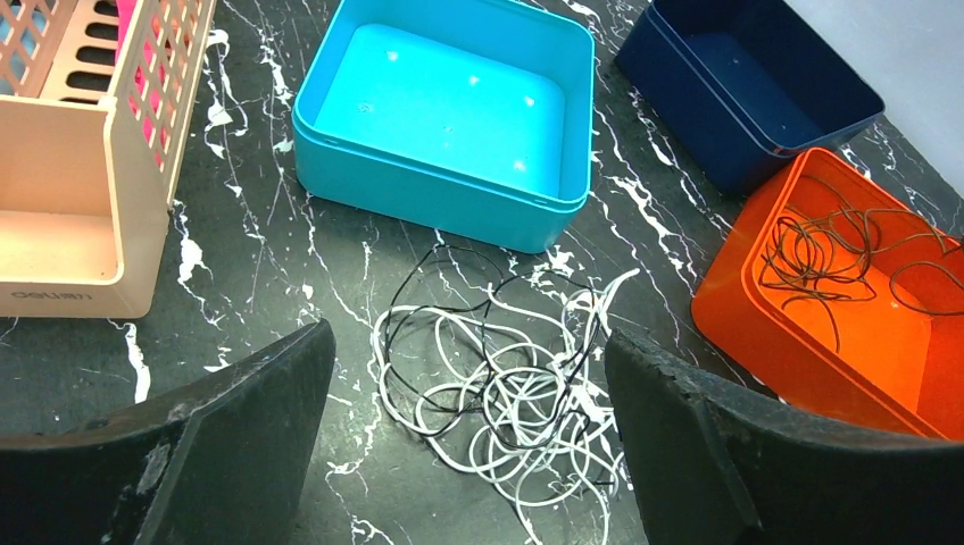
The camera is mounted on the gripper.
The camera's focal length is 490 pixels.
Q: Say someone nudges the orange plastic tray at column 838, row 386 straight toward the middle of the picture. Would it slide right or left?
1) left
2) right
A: 1
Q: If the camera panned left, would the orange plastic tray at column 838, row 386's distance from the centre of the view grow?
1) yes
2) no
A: 1
